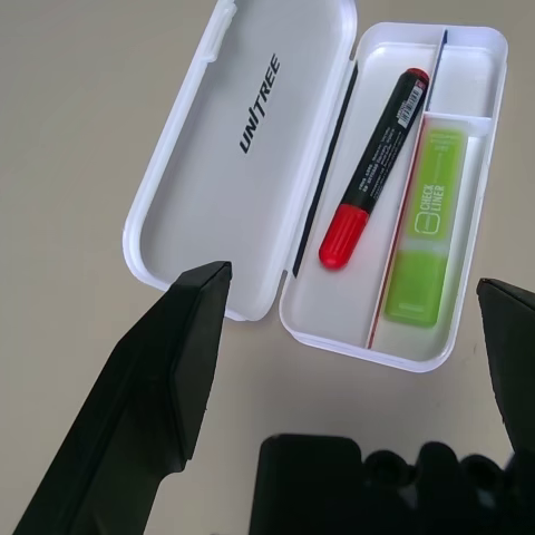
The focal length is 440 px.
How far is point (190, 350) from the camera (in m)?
0.089
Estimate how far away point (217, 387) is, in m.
0.228
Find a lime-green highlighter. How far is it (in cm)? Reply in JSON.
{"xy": [416, 287], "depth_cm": 21.4}
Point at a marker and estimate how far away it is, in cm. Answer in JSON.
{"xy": [406, 100], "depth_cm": 24.5}
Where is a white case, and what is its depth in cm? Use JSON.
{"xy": [212, 201], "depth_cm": 19.0}
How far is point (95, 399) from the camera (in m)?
0.073
